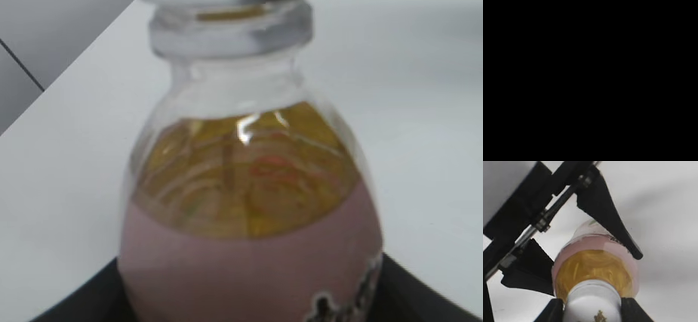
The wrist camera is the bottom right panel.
Prompt: How far off is the white cap @ (x=592, y=321) from the hand's fingertips?
Response: 8 millimeters

